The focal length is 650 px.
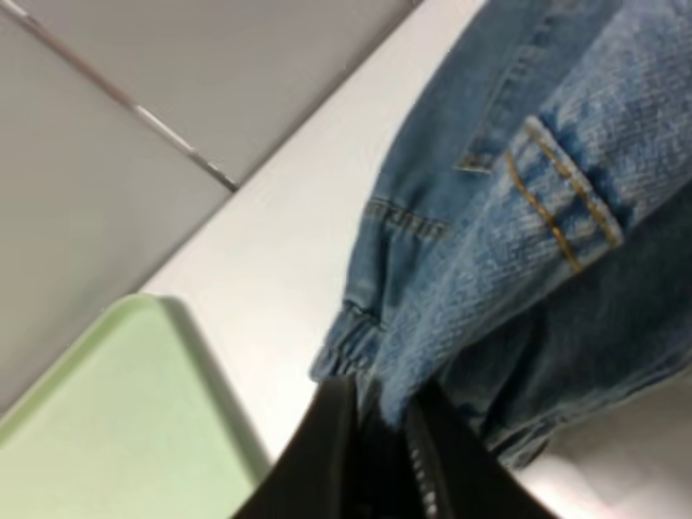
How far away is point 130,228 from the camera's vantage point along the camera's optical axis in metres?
0.454

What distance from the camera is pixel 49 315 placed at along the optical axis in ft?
1.538

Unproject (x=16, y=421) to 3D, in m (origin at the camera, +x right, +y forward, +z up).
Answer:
(-0.241, 0.478, -0.115)

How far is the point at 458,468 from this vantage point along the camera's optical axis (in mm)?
88

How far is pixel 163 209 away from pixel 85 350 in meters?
0.114

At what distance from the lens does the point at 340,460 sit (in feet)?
0.299

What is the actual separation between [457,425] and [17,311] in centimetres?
43.3

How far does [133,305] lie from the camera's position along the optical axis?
1.504ft

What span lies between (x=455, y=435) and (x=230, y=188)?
395mm

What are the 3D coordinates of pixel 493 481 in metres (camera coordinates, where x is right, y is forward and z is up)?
(0.018, 0.085, -0.028)

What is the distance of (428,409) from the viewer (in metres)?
0.104

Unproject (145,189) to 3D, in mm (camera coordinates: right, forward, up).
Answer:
(-137, 440, 48)

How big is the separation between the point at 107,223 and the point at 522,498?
409mm

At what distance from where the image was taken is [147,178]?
43.5 cm

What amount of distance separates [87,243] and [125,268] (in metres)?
0.037

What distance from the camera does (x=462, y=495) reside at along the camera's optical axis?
8.2 cm

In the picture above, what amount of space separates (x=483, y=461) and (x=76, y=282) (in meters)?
0.428

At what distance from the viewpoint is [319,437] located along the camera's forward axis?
0.097 metres
